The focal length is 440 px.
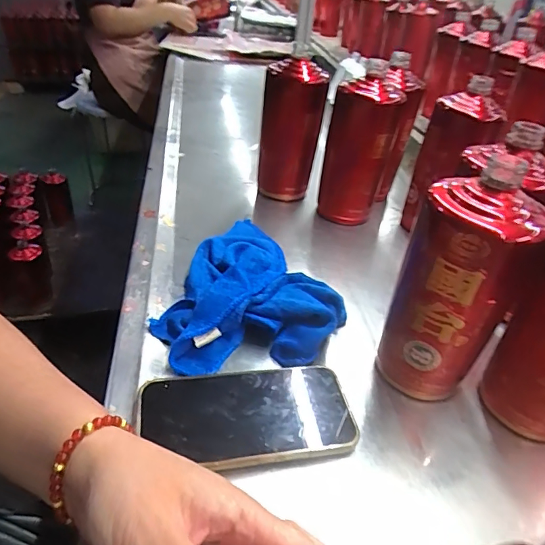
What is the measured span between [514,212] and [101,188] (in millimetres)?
1866

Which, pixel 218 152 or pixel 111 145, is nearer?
pixel 218 152

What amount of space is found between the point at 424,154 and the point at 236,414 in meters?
0.403

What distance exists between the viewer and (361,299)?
478 millimetres

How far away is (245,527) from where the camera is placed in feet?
0.678

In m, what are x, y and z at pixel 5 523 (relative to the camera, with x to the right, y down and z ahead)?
(-0.213, 0.200, 0.355)

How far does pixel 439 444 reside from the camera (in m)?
0.349

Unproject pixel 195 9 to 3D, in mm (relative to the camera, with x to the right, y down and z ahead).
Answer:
(-230, -781, 1317)

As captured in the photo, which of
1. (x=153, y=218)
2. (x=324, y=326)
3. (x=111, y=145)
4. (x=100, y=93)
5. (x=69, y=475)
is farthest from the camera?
(x=111, y=145)

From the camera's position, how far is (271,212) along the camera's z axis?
64.6cm

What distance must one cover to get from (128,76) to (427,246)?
4.324ft

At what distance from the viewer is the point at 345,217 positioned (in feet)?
1.943

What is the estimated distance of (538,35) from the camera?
635 mm

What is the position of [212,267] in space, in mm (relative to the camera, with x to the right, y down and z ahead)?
(-64, -5, 478)

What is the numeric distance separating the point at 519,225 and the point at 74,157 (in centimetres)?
205.7

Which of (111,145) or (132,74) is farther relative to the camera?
(111,145)

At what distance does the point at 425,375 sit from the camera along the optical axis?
353 millimetres

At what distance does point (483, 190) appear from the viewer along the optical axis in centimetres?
29.0

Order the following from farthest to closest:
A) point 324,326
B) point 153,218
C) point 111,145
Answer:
point 111,145
point 153,218
point 324,326

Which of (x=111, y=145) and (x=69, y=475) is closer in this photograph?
(x=69, y=475)

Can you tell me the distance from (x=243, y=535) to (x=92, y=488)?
0.074 meters

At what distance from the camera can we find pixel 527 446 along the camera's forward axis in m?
0.366

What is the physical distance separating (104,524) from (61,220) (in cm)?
154.8
